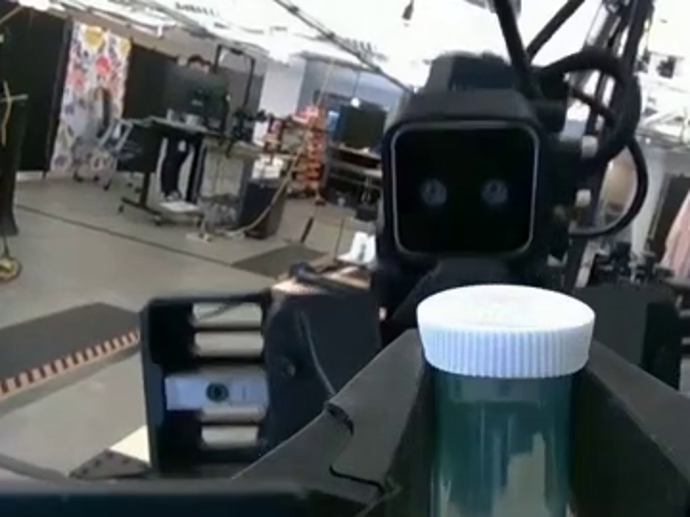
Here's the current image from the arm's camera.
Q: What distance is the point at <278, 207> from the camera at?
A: 220.1 inches
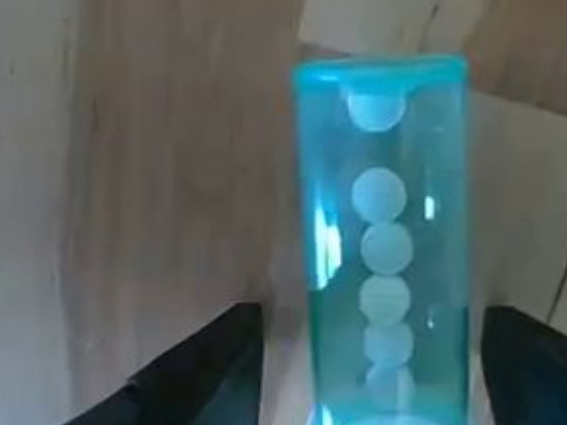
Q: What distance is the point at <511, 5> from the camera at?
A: 3.6 inches
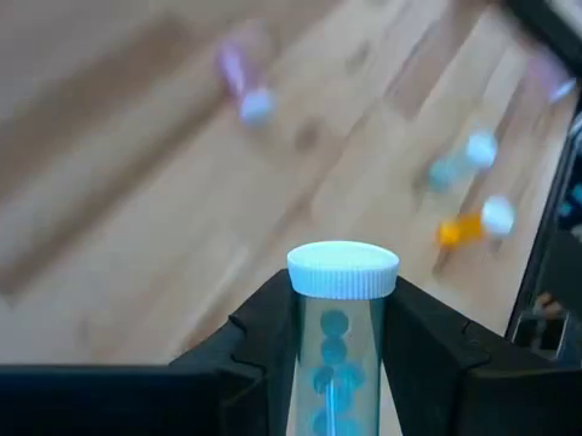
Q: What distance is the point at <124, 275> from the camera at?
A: 9.8 inches
